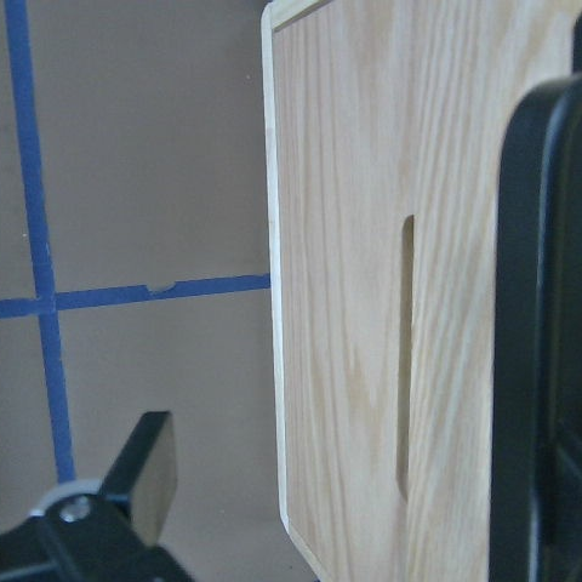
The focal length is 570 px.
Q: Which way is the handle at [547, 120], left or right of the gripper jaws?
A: right
